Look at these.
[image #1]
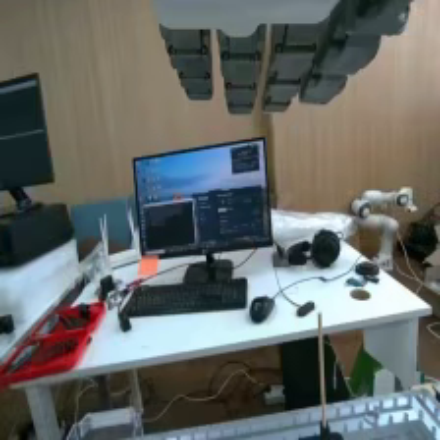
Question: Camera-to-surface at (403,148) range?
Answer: 9.1 feet

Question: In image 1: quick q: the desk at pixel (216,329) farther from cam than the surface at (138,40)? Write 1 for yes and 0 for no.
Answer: 0

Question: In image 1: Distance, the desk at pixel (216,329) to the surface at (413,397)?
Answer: 1.6 feet

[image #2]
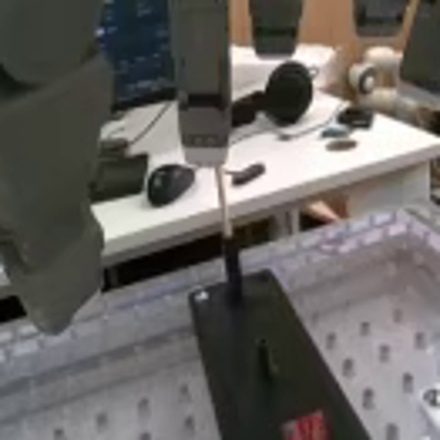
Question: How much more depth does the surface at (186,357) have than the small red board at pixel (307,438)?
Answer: 0.3 feet

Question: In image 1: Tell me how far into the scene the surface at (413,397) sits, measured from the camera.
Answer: 1.5 feet

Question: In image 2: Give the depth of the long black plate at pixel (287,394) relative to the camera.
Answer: 0.9 feet

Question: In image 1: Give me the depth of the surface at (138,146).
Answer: 8.4 feet

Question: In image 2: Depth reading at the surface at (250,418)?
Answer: 0.8 feet

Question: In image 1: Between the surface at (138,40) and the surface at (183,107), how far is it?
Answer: 1.9 feet

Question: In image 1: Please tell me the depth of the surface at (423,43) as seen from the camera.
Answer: 8.7 feet

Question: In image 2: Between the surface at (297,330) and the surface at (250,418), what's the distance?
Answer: 0.2 feet

